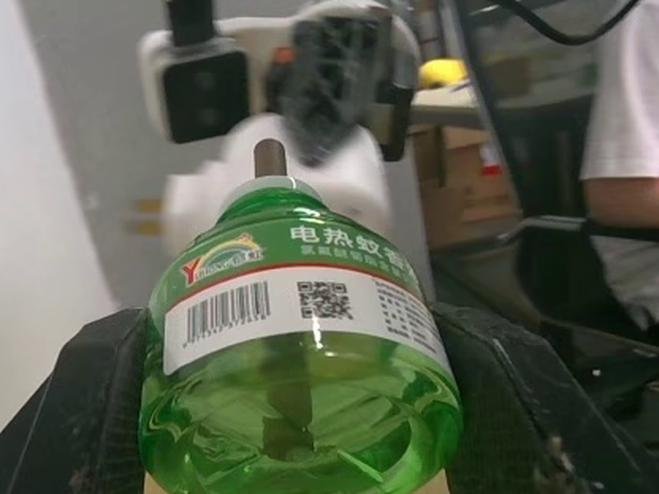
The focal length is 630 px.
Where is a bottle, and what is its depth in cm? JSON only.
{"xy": [273, 393], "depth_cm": 7.4}
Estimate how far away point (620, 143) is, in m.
0.822
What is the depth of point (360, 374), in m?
0.072
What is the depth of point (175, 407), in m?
0.076
